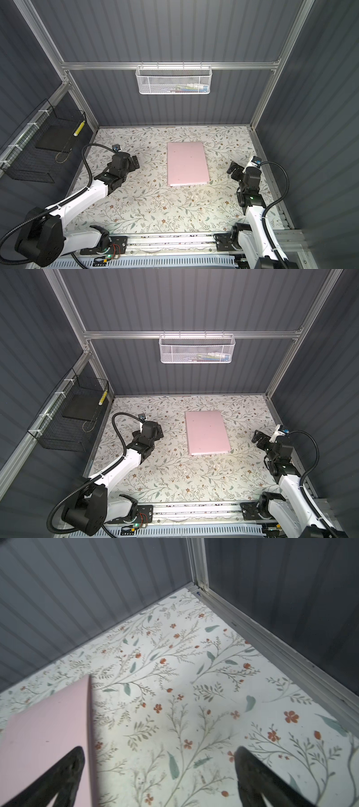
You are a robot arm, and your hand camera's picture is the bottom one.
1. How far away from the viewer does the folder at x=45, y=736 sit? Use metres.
0.31 m
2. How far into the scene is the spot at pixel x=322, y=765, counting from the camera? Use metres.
0.20 m
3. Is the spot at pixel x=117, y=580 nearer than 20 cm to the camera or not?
nope
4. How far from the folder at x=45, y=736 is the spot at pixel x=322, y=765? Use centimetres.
47 cm
